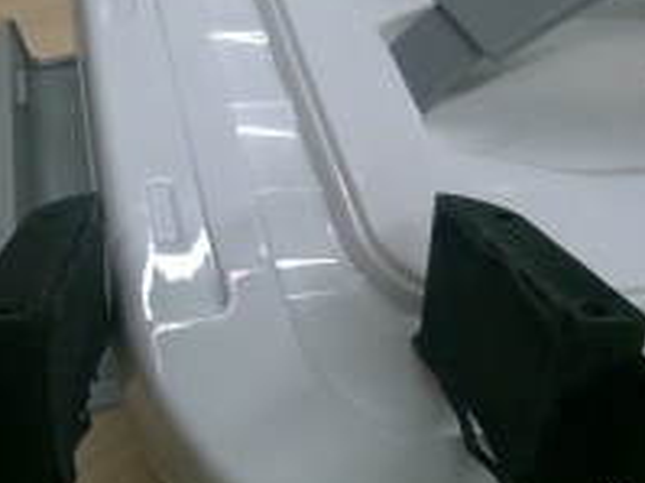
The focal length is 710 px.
(1) Verify: pixel (228, 351) has smaller depth from the camera than pixel (27, 296). Yes or no?
Solution: No.
(2) Pixel (319, 254) and pixel (225, 345): which of them is farther from the lens?
Solution: Pixel (319, 254).
(3) Looking at this photo, is pixel (568, 390) or pixel (115, 202) farther from where the picture was taken?
Solution: Pixel (115, 202).
(4) Judge whether pixel (581, 4) lies more than 8 cm away from the camera. Yes or no?
Solution: Yes.
(5) Determine the distance from pixel (568, 390) to pixel (228, 351). (in centimeters)
Solution: Around 4.2 cm.
